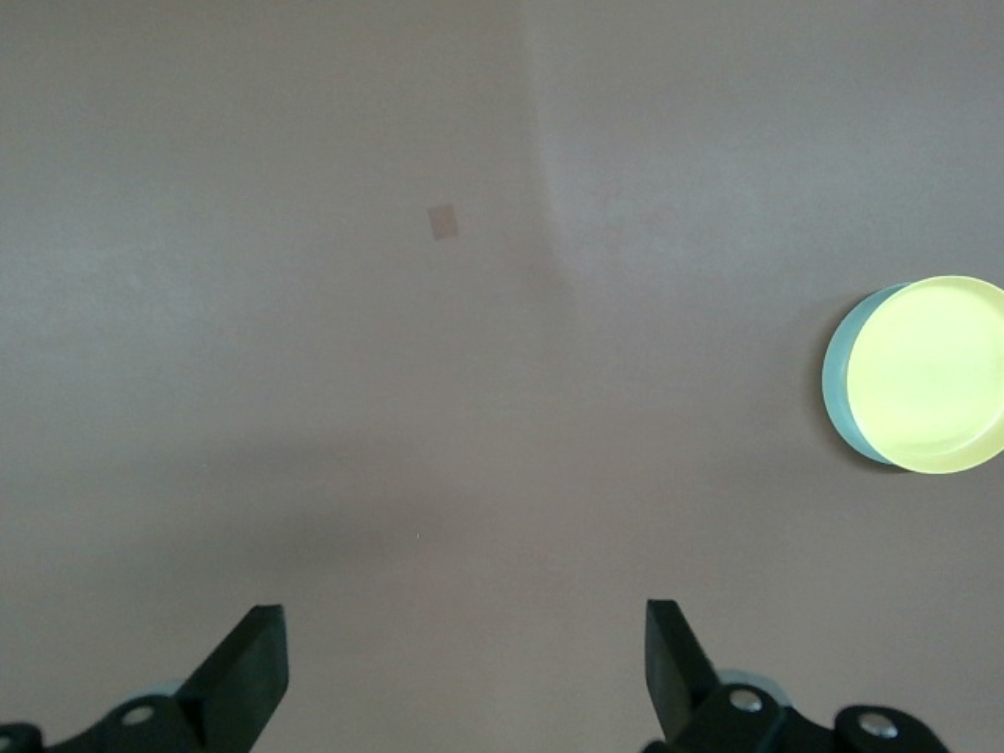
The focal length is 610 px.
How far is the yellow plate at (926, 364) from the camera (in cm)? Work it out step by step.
Physical size ≈ 18.3 cm
Edge pixels: (925, 280), (925, 472)
Size in pixels = 472 - 280 = 192 px
Depth = focal length × physical size / size in pixels = 610 × 18.3 / 192 = 58.1 cm
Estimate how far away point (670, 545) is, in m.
0.611
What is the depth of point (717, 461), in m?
0.602
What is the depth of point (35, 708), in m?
0.618
